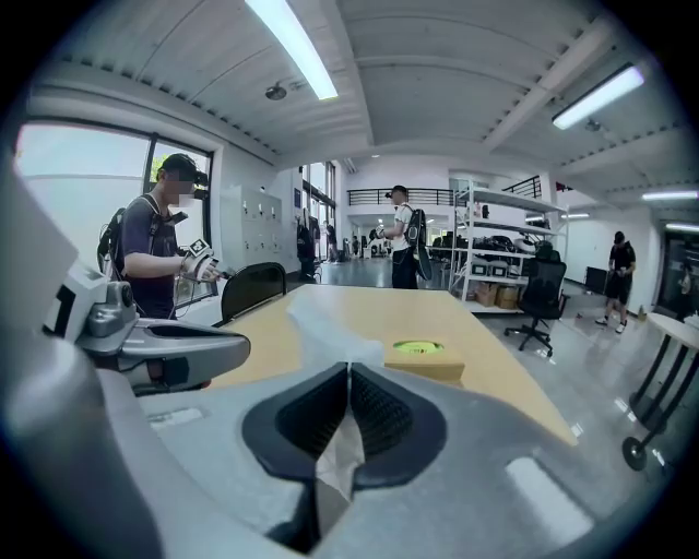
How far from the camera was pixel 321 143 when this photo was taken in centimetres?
226.7

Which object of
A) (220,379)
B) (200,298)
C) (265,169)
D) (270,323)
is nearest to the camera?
(220,379)

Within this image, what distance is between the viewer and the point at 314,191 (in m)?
4.313

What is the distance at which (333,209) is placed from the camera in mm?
5042

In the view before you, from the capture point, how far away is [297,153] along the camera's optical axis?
7.917 feet

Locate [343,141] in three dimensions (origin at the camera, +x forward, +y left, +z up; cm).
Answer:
(218.2, 13.9, 222.6)

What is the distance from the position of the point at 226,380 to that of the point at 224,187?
247.4 centimetres

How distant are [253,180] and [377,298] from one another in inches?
107.00

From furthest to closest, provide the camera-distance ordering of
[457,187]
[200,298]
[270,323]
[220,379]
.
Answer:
1. [457,187]
2. [200,298]
3. [270,323]
4. [220,379]

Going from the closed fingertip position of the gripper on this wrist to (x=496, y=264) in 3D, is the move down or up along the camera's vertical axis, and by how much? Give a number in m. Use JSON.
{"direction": "up", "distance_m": 0.276}

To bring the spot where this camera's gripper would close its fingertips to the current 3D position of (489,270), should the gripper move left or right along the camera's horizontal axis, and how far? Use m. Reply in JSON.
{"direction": "right", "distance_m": 1.984}

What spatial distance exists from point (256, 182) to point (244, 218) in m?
1.031

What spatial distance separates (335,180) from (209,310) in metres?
4.960

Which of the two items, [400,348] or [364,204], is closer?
[400,348]

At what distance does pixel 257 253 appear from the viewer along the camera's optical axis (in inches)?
77.86

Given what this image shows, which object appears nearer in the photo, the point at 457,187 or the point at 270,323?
the point at 270,323

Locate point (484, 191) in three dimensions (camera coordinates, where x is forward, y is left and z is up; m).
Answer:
(1.634, -1.699, 1.142)

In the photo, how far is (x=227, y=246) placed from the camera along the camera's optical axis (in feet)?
5.855

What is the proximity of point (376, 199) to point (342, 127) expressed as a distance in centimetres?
313.1

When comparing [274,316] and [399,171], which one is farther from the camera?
[399,171]

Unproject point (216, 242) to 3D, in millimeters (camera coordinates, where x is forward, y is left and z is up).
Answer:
(1817, 1808, 500)

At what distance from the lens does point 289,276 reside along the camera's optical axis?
328.3cm

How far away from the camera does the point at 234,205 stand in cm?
164.4

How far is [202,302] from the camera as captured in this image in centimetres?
175.0

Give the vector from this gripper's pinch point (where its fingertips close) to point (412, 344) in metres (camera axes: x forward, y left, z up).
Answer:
(0.215, -0.133, -0.082)

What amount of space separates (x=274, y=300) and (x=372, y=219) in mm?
5033

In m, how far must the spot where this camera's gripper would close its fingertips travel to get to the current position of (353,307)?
0.681
